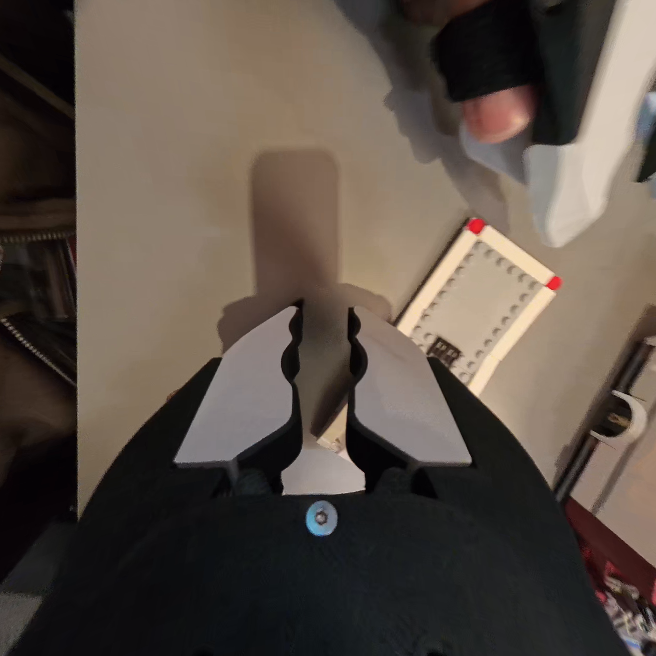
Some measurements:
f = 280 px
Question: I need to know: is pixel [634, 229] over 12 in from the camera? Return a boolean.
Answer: false

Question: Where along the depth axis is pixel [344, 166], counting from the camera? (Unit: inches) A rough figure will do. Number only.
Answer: 6

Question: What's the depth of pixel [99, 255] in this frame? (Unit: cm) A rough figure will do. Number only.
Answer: 16

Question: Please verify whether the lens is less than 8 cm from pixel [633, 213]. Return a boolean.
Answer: false

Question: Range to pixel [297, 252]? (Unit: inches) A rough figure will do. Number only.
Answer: 6

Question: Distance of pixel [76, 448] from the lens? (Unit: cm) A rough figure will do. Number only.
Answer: 19

